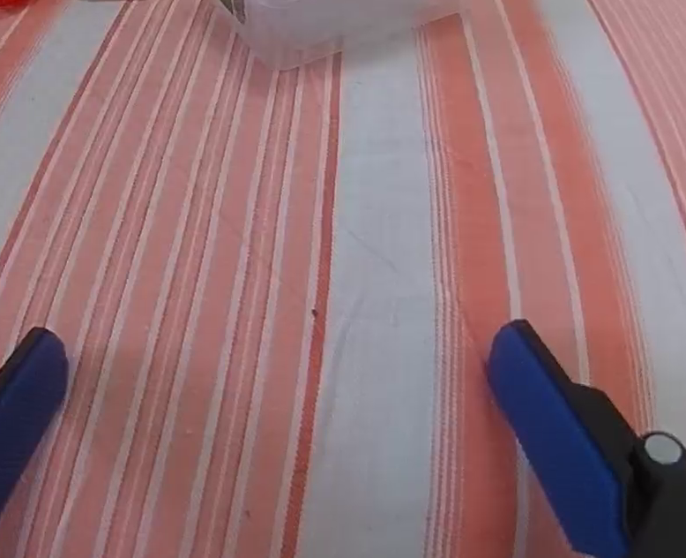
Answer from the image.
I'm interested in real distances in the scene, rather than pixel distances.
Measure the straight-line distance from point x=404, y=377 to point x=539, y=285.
approximately 4.3 cm
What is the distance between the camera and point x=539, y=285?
approximately 13.1 cm
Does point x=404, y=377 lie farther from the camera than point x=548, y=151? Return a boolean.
false
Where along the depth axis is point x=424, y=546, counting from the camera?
approximately 10.1 cm
